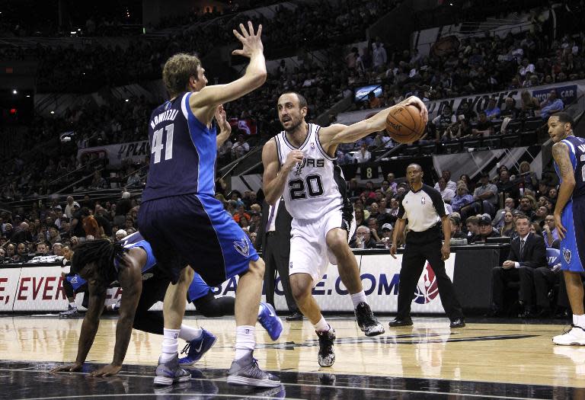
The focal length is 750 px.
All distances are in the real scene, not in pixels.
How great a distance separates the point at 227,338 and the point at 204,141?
477 centimetres

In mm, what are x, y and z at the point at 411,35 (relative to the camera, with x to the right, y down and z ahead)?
(4334, -5982, 27391)

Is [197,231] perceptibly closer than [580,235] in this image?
Yes

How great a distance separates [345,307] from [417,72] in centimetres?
1285

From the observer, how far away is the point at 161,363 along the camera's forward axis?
5.10m

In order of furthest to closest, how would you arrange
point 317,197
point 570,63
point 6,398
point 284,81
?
point 284,81, point 570,63, point 317,197, point 6,398

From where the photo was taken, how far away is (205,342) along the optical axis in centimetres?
614

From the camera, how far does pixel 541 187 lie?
45.5 feet

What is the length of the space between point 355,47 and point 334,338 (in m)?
23.1

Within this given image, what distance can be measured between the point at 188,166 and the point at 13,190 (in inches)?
1085

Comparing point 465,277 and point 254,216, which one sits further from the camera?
point 254,216

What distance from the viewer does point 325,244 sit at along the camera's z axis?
6082 mm

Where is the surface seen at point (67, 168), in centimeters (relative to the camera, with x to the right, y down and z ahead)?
(-914, -127, 3058)

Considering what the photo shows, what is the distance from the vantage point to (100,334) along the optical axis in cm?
1020

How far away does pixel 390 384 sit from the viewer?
15.4ft

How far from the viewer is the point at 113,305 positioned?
1466 cm

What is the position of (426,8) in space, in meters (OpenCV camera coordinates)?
(5.00, -7.18, 28.17)

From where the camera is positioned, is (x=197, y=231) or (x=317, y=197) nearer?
(x=197, y=231)

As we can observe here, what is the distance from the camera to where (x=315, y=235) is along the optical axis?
6059mm

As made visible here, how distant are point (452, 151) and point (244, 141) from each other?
9569 millimetres

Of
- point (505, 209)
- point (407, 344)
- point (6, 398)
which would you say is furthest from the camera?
point (505, 209)

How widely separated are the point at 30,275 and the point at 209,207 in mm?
12278

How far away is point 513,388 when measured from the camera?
440 centimetres
